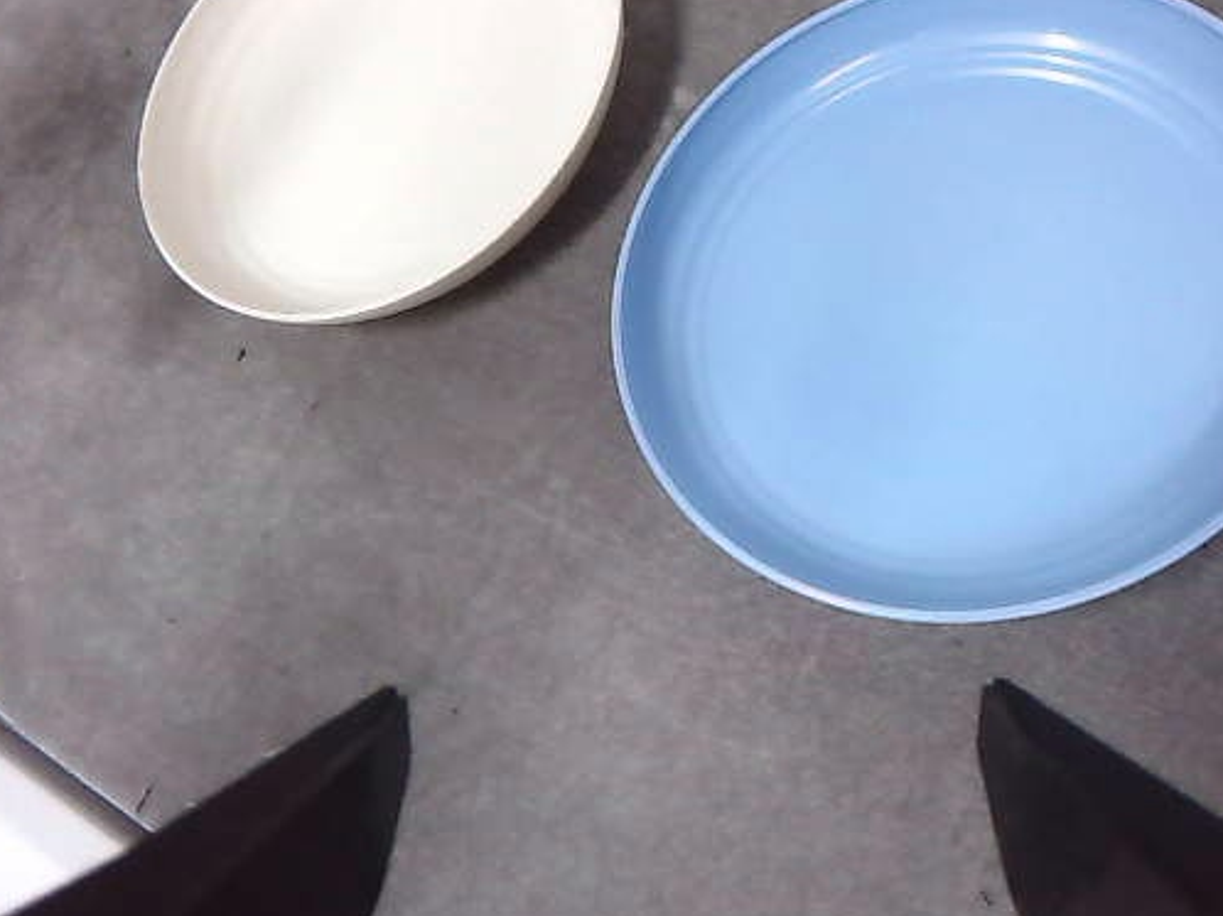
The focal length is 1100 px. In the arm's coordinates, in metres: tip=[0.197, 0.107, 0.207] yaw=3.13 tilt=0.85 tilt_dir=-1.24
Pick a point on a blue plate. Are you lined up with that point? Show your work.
Blue plate: at (990, 286)
Going straight down, the gripper lands at: (953, 850)
Offset right in the picture ≈ 0.027 m
Offset up in the picture ≈ 0.155 m
Picture right, in the arm's axes = (cos(yaw), sin(yaw)) = (cos(3.13), sin(3.13)) = (-1.000, 0.012)
Picture up, in the arm's axes = (-sin(yaw), cos(yaw)) = (-0.012, -1.000)
Move = offset right × picture right + offset up × picture up = 0.027 × (-1.000, 0.012) + 0.155 × (-0.012, -1.000) = (-0.029, -0.155) m
Goal = tip + move = (0.197, 0.107) + (-0.029, -0.155) = (0.168, -0.048) m
Length of the move = √((-0.029)² + (-0.155)²) = 0.158 m
Lined up (within 0.02 m)? 0.158 ≥ 0.02, so no
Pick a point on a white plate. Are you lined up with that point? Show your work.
White plate: at (376, 92)
Going straight down, the gripper lands at: (953, 850)
Offset right in the picture ≈ -0.190 m
Offset up in the picture ≈ 0.280 m
Picture right, in the arm's axes = (cos(yaw), sin(yaw)) = (cos(3.13), sin(3.13)) = (-1.000, 0.012)
Picture up, in the arm's axes = (-sin(yaw), cos(yaw)) = (-0.012, -1.000)
Move = offset right × picture right + offset up × picture up = -0.190 × (-1.000, 0.012) + 0.280 × (-0.012, -1.000) = (0.187, -0.282) m
Goal = tip + move = (0.197, 0.107) + (0.187, -0.282) = (0.384, -0.175) m
Length of the move = √(0.187² + (-0.282)²) = 0.338 m
Lined up (within 0.02 m)? 0.338 ≥ 0.02, so no
